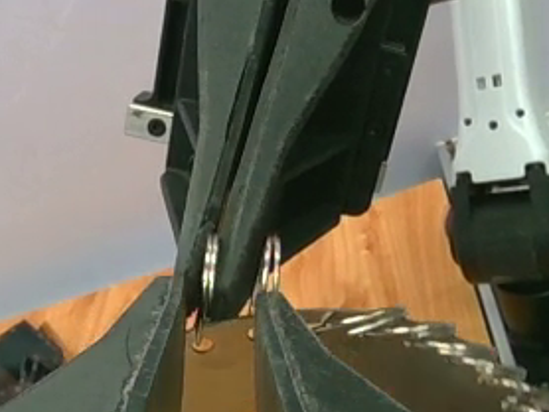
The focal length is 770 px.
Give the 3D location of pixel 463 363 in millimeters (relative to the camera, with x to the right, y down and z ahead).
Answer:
(38, 32, 158)

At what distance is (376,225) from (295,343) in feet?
2.289

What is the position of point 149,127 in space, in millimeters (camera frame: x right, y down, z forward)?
(-39, -24, 236)

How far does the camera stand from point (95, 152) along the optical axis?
0.869 meters

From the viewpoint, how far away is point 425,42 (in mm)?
811

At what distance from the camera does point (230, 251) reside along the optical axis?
158mm

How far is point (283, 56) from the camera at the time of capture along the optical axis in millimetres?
177

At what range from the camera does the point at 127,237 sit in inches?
36.51

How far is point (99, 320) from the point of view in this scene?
33.85 inches

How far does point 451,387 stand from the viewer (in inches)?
6.23

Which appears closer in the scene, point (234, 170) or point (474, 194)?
point (234, 170)

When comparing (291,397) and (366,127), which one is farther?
(366,127)

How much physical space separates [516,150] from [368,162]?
316mm

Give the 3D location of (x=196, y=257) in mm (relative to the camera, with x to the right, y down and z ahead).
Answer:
(-16, 10, 157)

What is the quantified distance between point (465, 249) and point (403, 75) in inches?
12.91

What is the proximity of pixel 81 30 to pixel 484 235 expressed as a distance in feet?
1.586

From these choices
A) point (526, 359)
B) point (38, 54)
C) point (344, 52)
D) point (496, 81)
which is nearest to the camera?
point (344, 52)

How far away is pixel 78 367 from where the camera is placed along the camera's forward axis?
9.7 centimetres

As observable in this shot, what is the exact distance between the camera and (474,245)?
517 mm

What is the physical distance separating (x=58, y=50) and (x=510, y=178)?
505mm

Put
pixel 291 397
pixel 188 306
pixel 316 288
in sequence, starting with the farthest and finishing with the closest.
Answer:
1. pixel 316 288
2. pixel 188 306
3. pixel 291 397

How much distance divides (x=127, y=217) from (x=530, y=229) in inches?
20.98

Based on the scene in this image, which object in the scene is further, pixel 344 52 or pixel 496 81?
pixel 496 81
